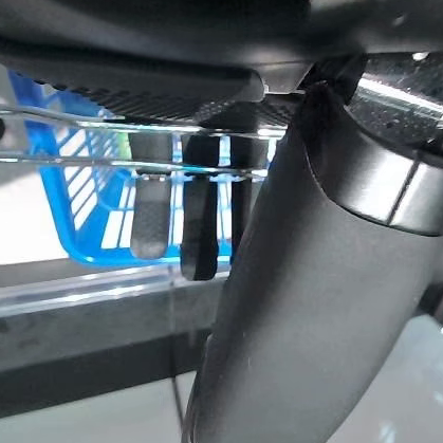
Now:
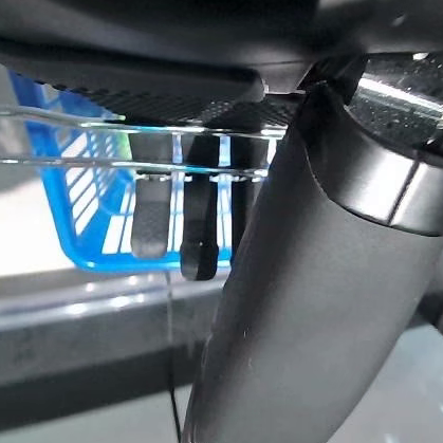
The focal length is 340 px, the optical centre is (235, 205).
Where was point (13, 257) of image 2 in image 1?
[14, 245]
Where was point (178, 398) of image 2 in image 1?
[180, 385]
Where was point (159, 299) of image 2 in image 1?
[161, 288]
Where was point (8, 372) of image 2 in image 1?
[11, 359]
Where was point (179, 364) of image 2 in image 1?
[181, 351]
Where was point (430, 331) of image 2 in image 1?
[426, 321]
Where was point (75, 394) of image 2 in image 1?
[77, 381]
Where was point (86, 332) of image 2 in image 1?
[88, 320]
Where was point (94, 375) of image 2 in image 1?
[96, 363]
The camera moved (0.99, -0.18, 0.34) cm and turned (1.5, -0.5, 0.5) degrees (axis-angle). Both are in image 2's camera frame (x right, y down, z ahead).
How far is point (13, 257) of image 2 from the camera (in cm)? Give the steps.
Match in image 1: (14, 245)
Lens distortion: small
Without the rotation = (14, 245) rotated by (-1.5, 0.5, -0.5) degrees = (18, 256)
Parallax in x = 18 - 13 = 5 px, too small to triangulate
Depth by eye: about 68.3 cm
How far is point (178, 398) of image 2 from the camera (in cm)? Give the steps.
Match in image 1: (180, 385)
Lens distortion: small
Without the rotation = (180, 385) rotated by (-1.5, 0.5, -0.5) degrees = (184, 397)
Parallax in x = 184 - 178 = 6 px, too small to triangulate
Depth by eye: about 75.3 cm
